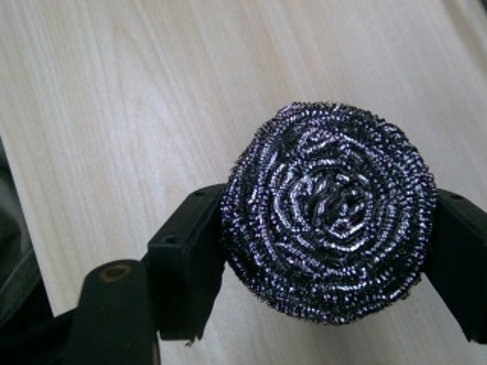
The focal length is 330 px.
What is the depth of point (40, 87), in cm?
15.7
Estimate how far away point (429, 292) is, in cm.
14.1
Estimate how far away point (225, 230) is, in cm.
8.1
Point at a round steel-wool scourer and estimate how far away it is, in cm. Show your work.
Position in the image: (329, 201)
Edge pixels: (301, 316), (354, 107)
Apparent size = sqrt((354 - 301)^2 + (316 - 107)^2) = 216 px
Actual size ≈ 5.1 cm
Distance = focal length * actual size / apparent size = 330 * 5.1 / 216 = 7.8 cm
